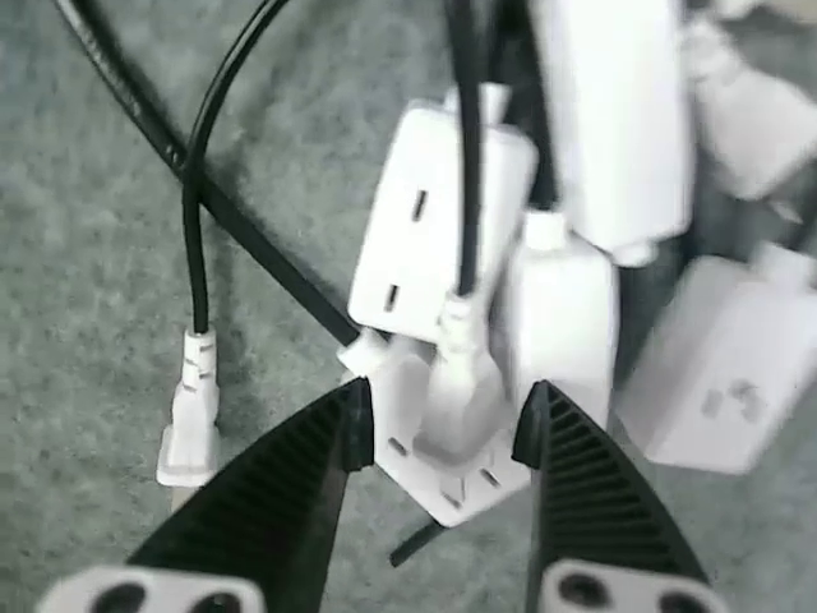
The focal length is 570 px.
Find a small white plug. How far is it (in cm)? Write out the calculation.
Position in the image: (466, 411)
Endpoints: (429, 379), (503, 395)
Size in pixels = sqrt((503 - 429)^2 + (395 - 379)^2) = 76 px
Physical size ≈ 1.9 cm
Distance from the camera = focal length * physical size / size in pixels = 570 * 1.9 / 76 = 14.2 cm
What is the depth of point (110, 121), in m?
0.13
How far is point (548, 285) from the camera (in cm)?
12.0
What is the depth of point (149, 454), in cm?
16.9
